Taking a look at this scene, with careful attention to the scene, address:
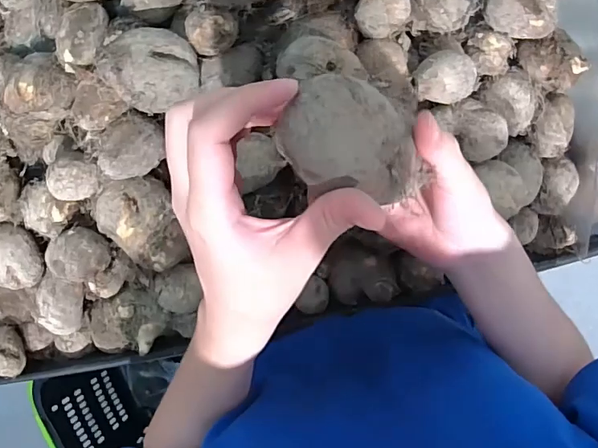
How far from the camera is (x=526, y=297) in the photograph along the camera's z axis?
29.1 cm

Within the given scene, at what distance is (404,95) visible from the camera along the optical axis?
0.356 m

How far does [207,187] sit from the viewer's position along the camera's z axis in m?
0.188

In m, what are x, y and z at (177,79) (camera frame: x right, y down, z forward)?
(-0.078, -0.095, 0.304)

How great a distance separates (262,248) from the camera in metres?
0.210

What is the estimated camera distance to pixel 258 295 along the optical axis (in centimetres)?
22.6

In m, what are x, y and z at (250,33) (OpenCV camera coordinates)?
(-0.035, -0.147, 0.359)

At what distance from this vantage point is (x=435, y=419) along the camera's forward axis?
0.250 m

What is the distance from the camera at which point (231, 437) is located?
0.272 m

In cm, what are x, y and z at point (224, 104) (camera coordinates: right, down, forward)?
(-2.8, -4.6, 18.3)

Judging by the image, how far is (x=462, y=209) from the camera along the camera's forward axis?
0.248m

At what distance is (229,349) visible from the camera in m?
0.251
